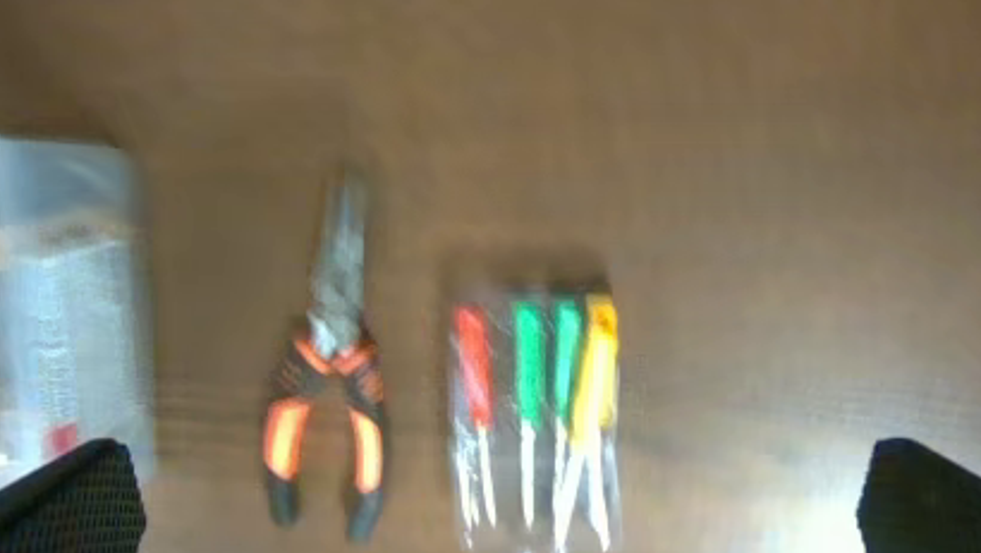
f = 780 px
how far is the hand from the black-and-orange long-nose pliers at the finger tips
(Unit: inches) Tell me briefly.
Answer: About 10.8 in.
